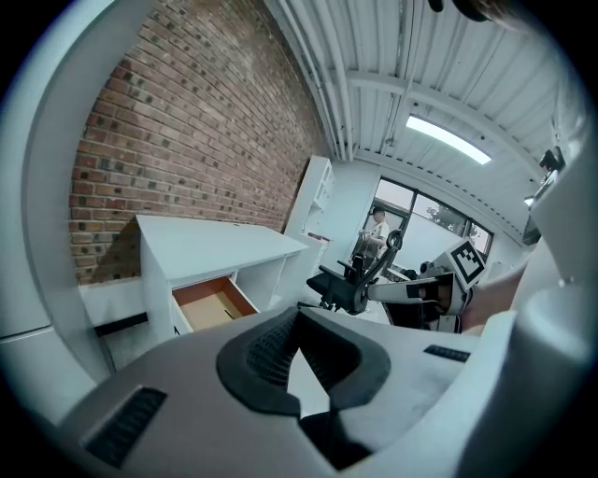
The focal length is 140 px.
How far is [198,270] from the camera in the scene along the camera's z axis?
0.375 m

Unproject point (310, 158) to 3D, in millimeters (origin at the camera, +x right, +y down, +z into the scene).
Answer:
(188, -1268, 2000)

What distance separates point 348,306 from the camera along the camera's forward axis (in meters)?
1.084

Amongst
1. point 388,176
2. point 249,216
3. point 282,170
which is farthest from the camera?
point 388,176

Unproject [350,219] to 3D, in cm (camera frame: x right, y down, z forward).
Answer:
(111.3, -43.2, 288.6)

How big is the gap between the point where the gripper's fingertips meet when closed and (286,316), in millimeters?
24

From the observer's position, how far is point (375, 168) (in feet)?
8.804

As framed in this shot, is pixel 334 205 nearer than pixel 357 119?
No

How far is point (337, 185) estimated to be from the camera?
2900 mm

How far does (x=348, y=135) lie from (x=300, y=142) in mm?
1017

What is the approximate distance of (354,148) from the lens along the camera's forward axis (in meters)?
2.528

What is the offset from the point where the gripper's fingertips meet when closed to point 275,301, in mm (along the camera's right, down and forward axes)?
(-254, 594, 1307)

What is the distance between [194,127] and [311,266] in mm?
1888

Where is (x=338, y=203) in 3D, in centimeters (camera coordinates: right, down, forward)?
(86.3, -79.8, 291.9)

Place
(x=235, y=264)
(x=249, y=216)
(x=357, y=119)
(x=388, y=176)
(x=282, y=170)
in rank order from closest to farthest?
(x=235, y=264) → (x=249, y=216) → (x=282, y=170) → (x=357, y=119) → (x=388, y=176)

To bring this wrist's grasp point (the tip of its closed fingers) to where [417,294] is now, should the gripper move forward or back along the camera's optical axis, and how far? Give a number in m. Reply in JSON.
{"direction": "forward", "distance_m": 0.046}

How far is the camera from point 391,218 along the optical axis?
281.8 cm

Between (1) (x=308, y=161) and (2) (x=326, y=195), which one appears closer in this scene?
(1) (x=308, y=161)

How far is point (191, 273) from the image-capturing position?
1.134ft

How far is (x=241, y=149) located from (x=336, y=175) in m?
2.450

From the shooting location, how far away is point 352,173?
2811 millimetres

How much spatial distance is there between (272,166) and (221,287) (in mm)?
1224

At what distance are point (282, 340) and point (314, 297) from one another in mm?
1955

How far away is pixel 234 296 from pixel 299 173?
5.838 feet

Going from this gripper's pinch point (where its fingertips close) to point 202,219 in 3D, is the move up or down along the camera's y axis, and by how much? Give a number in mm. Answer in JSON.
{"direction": "up", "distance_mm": 199}

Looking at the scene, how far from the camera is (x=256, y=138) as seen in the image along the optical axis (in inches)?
39.51

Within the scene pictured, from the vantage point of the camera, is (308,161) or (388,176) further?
(388,176)
